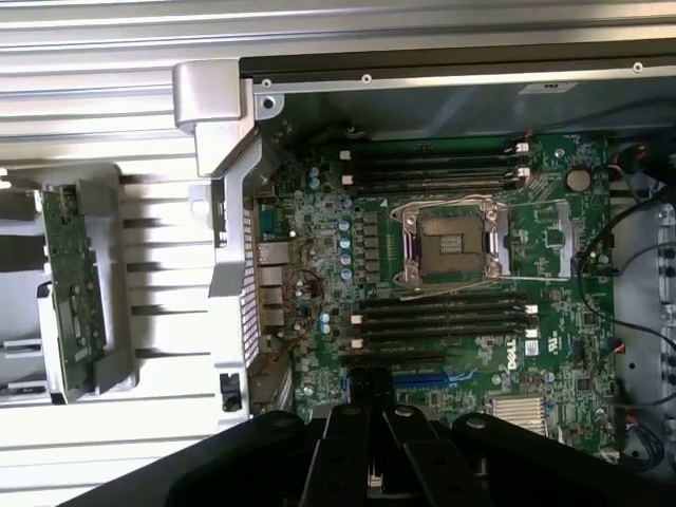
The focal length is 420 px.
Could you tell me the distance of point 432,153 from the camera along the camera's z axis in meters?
0.355

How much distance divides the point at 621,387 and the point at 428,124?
28.9 cm

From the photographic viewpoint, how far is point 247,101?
0.208 meters

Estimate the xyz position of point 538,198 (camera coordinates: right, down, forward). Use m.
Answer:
(0.173, -0.052, 0.357)

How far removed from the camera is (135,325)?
1.236ft

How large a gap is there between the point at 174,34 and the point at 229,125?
0.224 m

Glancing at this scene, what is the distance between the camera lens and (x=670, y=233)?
13.83 inches

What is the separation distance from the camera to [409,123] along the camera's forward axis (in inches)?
12.40

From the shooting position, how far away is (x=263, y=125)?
21.5 cm

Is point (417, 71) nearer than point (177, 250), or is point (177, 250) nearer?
point (417, 71)

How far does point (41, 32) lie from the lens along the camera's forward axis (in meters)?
0.368

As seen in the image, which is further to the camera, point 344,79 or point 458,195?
point 458,195

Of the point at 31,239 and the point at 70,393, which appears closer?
the point at 70,393

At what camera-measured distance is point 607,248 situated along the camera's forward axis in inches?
13.95

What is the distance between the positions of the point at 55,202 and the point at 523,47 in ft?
1.055

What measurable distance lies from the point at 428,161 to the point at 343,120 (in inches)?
3.82

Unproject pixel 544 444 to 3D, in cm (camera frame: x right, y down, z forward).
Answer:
(4.6, 4.2, 9.2)

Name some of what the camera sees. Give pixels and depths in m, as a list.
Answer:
- gray holder (114, 363): 0.357 m
- ram (73, 285): 0.315 m
- motherboard (318, 265): 0.359 m
